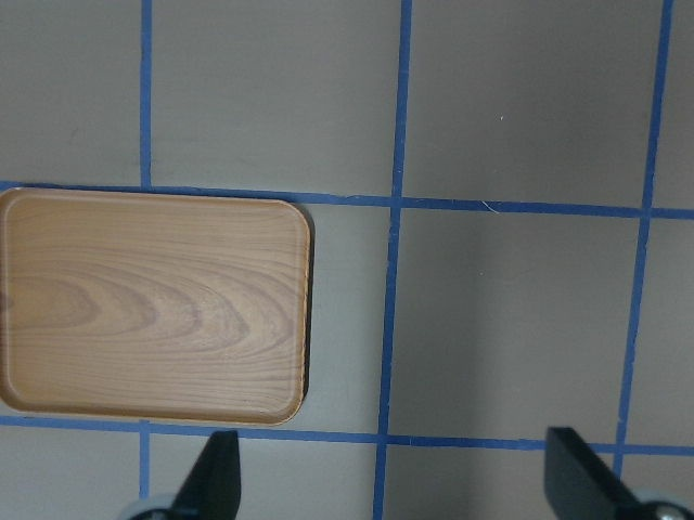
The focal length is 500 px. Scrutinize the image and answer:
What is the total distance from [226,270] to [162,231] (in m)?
0.07

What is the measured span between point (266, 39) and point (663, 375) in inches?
20.19

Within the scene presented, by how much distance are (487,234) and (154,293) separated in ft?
1.09

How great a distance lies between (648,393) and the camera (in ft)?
1.67

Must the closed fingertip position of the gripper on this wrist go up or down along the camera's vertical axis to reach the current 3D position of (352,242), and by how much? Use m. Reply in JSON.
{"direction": "up", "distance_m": 0.077}

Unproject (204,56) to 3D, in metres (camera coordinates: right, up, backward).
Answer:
(-0.138, 0.195, -0.477)

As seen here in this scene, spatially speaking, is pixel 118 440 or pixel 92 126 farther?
pixel 118 440

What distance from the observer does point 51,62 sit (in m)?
0.48

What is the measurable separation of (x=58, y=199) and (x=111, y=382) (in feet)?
0.62

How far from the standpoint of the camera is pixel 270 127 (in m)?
0.48

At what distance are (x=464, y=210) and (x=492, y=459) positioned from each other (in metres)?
0.26

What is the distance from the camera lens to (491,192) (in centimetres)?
48.9

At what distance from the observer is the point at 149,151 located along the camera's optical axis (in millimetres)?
487

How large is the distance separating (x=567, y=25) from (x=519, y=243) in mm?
209

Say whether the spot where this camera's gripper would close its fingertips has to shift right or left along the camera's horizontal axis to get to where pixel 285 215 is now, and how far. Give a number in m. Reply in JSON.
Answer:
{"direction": "left", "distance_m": 0.075}

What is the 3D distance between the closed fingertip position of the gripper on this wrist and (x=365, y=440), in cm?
37.6

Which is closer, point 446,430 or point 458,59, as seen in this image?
point 458,59

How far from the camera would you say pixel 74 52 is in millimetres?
477

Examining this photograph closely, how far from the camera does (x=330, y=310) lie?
1.645 ft

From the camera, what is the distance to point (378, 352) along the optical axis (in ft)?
1.66

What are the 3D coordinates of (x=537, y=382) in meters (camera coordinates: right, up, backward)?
(0.189, -0.122, -0.508)

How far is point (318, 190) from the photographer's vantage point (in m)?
0.49

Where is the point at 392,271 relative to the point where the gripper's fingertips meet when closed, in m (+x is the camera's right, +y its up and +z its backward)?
(0.029, 0.048, -0.337)

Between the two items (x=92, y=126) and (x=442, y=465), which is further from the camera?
(x=442, y=465)

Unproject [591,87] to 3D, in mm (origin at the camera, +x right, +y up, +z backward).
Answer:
(230, 167, -478)
